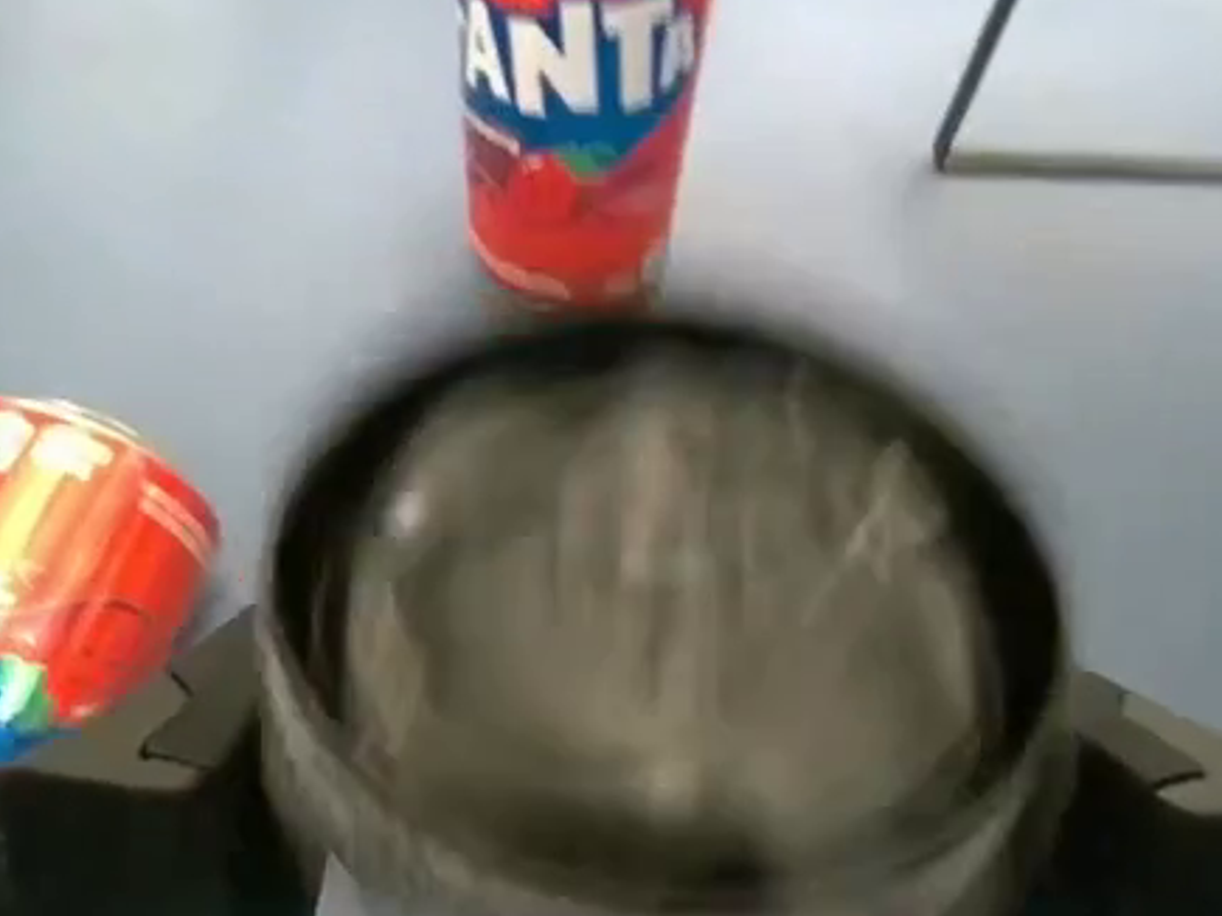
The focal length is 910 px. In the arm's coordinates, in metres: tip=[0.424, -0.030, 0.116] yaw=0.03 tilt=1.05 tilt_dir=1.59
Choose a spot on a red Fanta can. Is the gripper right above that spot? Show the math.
Red Fanta can: at (577, 21)
Where the gripper would land: (630, 619)
Error right in the picture ≈ -0.002 m
Error up in the picture ≈ 0.156 m
Picture right, in the arm's axes = (cos(yaw), sin(yaw)) = (cos(0.03), sin(0.03)) = (1.000, 0.030)
Picture up, in the arm's axes = (-sin(yaw), cos(yaw)) = (-0.030, 1.000)
Move = error right × picture right + error up × picture up = -0.002 × (1.000, 0.030) + 0.156 × (-0.030, 1.000) = (-0.007, 0.156) m
New position = tip + move = (0.424, -0.030) + (-0.007, 0.156) = (0.417, 0.126) m
Length of the move = √((-0.007)² + 0.156²) = 0.156 m
Lined up (within 0.02 m)? 0.156 ≥ 0.02, so no
